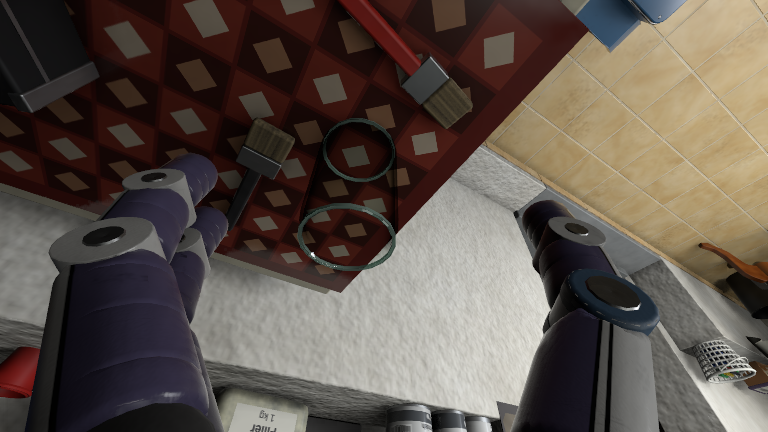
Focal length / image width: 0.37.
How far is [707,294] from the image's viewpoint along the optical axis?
200.1cm

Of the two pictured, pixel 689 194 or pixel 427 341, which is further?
pixel 689 194

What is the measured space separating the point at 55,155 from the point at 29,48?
0.200 meters

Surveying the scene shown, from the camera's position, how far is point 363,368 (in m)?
0.659

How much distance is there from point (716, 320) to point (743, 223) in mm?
647

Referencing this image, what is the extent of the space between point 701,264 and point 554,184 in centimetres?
147.8

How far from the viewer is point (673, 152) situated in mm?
1511

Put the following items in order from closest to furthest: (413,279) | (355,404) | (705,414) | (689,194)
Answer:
(355,404)
(413,279)
(705,414)
(689,194)

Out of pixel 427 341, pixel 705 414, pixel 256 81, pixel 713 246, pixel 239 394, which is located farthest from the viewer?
pixel 713 246

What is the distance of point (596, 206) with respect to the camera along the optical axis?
5.792 ft

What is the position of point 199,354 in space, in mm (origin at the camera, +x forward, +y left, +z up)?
(75, 45, -34)

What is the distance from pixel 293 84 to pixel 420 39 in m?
0.139

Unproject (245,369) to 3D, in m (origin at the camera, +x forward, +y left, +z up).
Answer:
(0.552, 0.251, -0.278)

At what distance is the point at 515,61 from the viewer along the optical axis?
0.306m

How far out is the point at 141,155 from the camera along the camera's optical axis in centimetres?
38.9

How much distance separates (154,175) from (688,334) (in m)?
2.482

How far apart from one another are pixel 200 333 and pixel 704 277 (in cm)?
317.6

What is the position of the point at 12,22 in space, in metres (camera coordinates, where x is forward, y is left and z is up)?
(0.237, 0.289, 0.150)

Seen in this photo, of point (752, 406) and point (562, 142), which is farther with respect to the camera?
point (752, 406)

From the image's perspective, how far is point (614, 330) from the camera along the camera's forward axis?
65mm

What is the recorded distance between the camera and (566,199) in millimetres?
1614

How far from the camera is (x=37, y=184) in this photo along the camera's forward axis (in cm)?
42.5

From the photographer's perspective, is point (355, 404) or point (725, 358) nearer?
point (355, 404)
